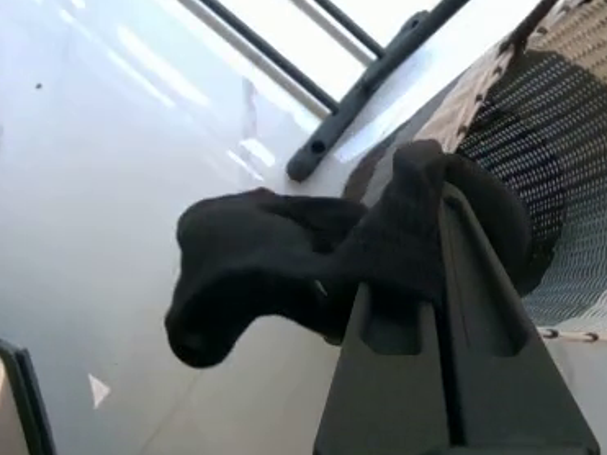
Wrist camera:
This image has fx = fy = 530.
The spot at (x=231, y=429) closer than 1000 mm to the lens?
Yep.
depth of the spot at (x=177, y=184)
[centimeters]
78.7 cm.
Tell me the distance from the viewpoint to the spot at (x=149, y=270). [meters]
0.763 m.
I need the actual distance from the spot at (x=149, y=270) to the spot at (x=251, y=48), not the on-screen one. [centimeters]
36.9 cm.
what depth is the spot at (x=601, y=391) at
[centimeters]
92.9 cm.
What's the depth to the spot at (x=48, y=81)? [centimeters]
76.1 cm.
